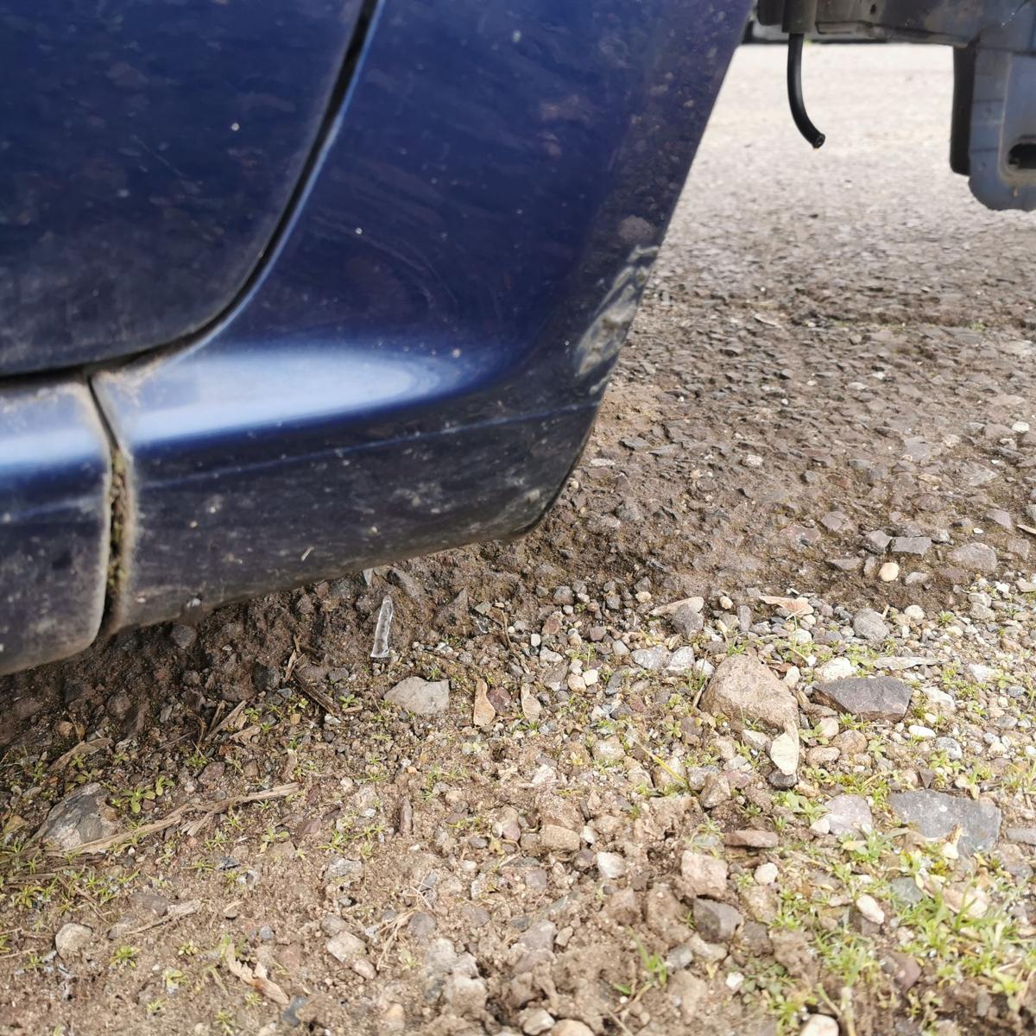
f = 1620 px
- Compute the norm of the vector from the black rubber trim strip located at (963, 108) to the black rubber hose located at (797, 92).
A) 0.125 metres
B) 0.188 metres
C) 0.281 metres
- A
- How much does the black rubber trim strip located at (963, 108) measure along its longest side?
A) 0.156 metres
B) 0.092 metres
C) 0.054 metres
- B
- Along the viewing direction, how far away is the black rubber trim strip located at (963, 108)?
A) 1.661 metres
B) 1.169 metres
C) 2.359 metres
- B
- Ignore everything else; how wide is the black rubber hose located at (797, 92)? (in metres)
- 0.010 metres
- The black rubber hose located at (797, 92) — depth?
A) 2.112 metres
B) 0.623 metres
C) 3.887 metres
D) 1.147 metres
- D
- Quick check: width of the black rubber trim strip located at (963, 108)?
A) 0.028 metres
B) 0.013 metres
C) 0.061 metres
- B
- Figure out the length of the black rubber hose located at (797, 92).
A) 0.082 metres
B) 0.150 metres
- A
